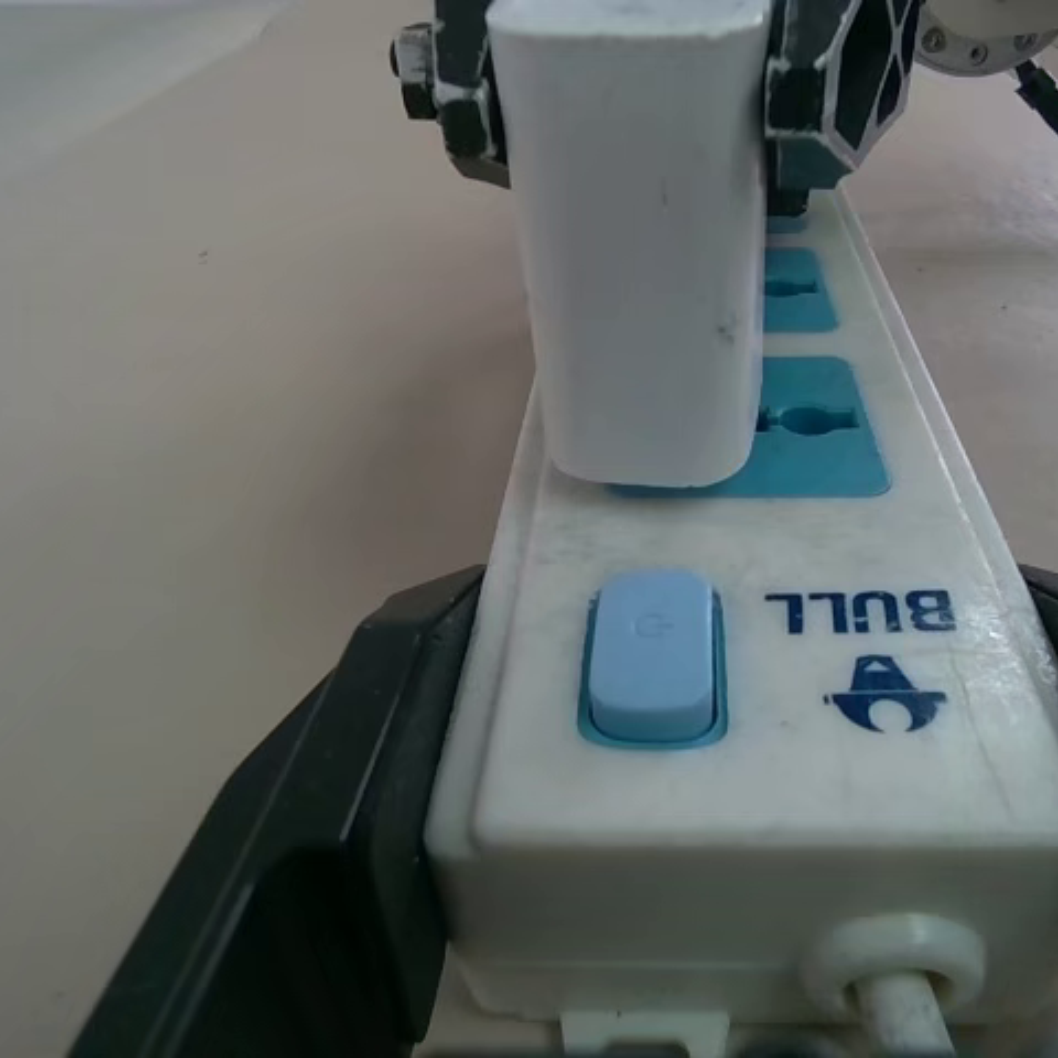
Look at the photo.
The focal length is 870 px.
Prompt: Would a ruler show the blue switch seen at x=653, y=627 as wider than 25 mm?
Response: nope

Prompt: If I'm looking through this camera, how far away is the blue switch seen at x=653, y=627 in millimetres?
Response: about 83 mm

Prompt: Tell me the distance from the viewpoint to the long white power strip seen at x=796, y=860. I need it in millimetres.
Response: about 70 mm

